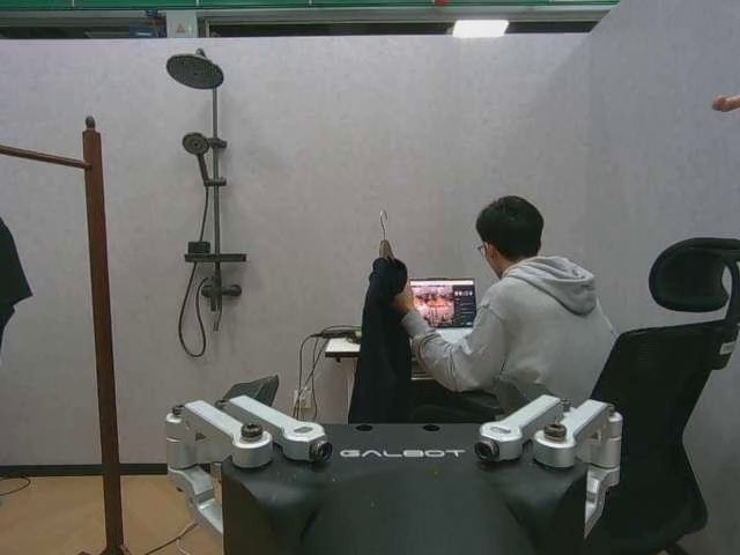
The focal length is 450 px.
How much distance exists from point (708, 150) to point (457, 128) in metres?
1.062

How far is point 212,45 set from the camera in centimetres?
219.8

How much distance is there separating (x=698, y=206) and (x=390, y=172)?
4.117ft

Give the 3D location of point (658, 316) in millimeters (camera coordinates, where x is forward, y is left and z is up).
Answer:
(1672, -1084, -133)

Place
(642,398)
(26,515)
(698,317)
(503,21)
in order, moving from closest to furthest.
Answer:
1. (642,398)
2. (698,317)
3. (26,515)
4. (503,21)

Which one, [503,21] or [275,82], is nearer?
[275,82]

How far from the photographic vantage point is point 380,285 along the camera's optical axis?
4.010ft

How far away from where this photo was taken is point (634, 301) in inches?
71.85

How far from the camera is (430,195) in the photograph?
2.224 metres

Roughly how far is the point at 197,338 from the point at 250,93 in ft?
4.058

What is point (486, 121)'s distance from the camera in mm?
2206

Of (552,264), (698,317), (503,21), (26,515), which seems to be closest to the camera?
(552,264)

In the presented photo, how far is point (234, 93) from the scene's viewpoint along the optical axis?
2210 mm

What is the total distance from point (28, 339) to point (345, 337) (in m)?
1.663

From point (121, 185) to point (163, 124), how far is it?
0.367 meters

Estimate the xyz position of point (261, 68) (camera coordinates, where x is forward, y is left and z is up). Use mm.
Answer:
(2203, 504, 1031)

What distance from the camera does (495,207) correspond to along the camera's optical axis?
1343mm

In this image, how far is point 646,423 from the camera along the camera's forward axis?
1.058 metres

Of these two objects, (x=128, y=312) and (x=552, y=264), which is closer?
(x=552, y=264)

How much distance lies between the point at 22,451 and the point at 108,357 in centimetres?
142.0

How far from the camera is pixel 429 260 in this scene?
7.348 feet

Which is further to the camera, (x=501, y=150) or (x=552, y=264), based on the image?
(x=501, y=150)

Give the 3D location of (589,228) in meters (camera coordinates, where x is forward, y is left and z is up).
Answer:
(2.190, -1.081, 0.252)
